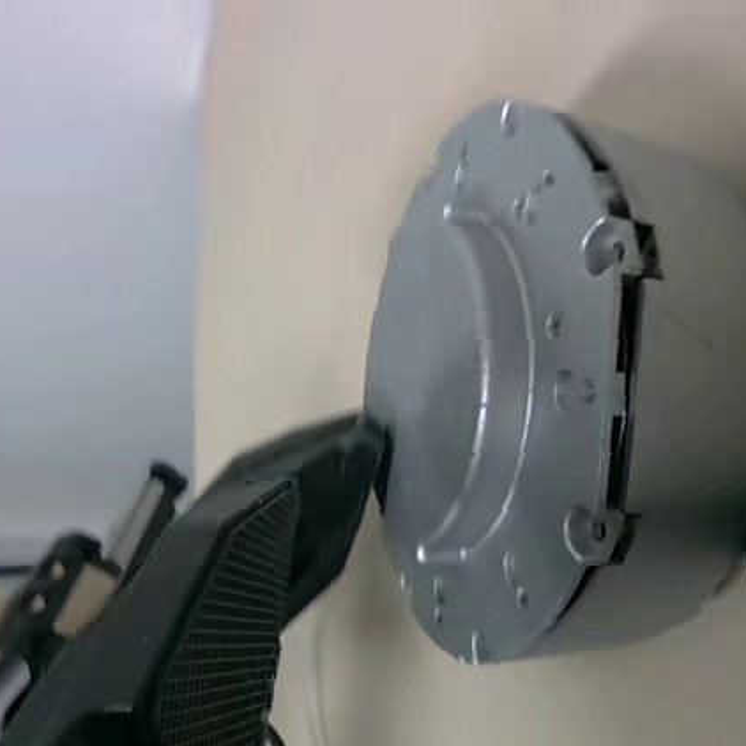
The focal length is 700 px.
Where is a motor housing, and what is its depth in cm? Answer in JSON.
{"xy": [692, 425], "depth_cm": 7.9}
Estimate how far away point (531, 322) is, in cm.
9.0
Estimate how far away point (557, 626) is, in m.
0.086
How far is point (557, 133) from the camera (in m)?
0.087
